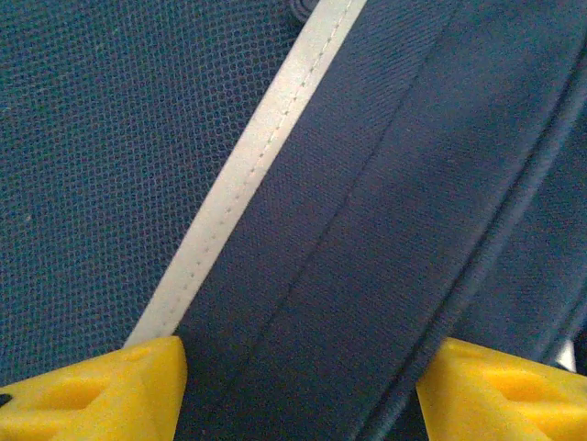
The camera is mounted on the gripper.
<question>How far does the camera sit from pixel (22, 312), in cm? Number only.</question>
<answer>10.8</answer>
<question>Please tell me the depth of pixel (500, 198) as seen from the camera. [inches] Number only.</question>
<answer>3.4</answer>
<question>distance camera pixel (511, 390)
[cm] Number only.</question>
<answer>7.2</answer>
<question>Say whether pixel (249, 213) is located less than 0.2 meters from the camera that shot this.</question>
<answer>Yep.</answer>
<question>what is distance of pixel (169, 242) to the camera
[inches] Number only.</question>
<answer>4.2</answer>
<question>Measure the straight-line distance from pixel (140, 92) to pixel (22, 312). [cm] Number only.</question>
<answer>7.6</answer>
